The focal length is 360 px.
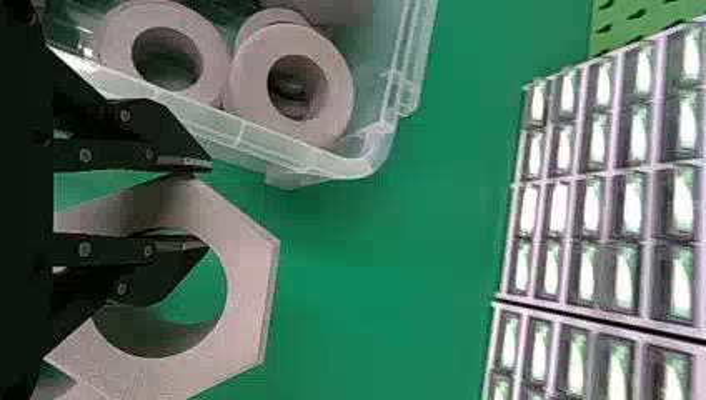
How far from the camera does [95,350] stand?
0.460ft

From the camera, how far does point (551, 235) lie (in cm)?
45.3

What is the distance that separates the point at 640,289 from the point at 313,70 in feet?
1.24

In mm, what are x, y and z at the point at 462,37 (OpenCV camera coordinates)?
(153, -236, 508)

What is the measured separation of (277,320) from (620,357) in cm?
33.8

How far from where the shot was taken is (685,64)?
37.1cm

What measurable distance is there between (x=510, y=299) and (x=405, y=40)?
36.6 cm

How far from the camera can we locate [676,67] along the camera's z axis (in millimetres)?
384

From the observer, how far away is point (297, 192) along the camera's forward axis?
378 millimetres

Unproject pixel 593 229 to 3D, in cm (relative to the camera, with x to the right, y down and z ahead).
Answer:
(27.5, 3.0, 41.0)

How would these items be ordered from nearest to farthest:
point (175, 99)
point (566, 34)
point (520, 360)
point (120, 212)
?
point (120, 212) → point (175, 99) → point (520, 360) → point (566, 34)

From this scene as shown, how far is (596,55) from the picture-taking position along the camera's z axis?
63.8 centimetres

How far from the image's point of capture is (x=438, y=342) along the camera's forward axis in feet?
1.48

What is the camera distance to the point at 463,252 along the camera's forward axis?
482 mm

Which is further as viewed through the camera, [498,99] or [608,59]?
[498,99]

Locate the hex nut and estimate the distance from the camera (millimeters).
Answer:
(247, 282), 149 millimeters

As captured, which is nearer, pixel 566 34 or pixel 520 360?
pixel 520 360

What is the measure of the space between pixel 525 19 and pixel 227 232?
62.0 centimetres
